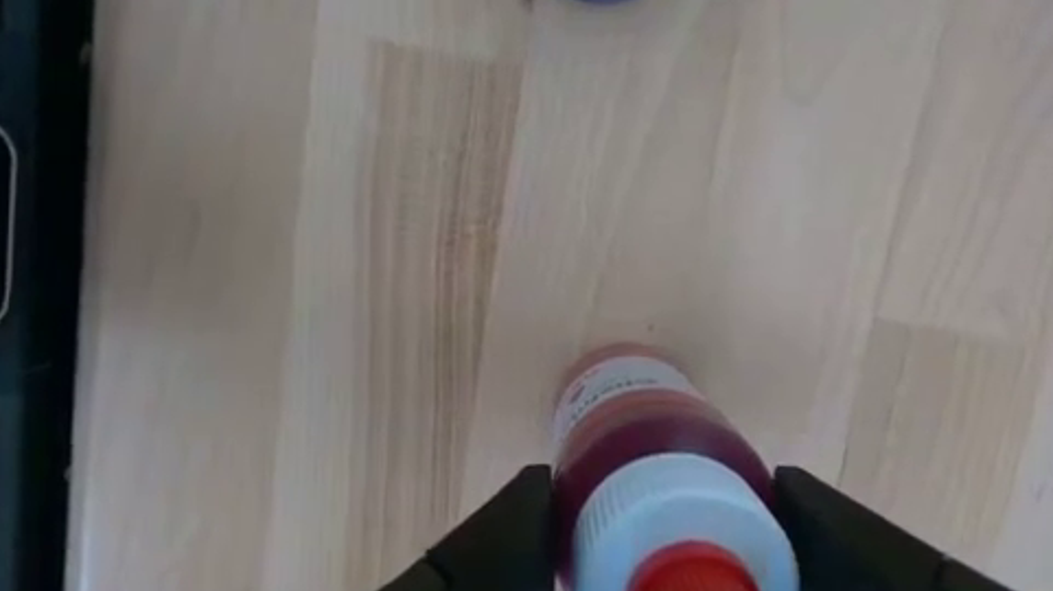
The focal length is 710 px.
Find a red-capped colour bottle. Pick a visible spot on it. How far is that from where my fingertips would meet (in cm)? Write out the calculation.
Where the fingertips would meet: at (670, 501), depth ≈ 10.9 cm
Red-capped colour bottle: at (679, 570), depth ≈ 7.6 cm
Ahead = object depth - fingertip depth = 7.6 - 10.9 = -3.3 cm
Right of the fingertips ≈ -0.2 cm
Down from the fingertips ≈ 0.2 cm
Distance = √(ahead² + right² + down²) = √((-3.3)² + (-0.2)² + 0.2²) = 3.3 cm
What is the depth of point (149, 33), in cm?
15.7
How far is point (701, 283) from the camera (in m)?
0.171
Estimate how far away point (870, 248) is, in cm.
17.1
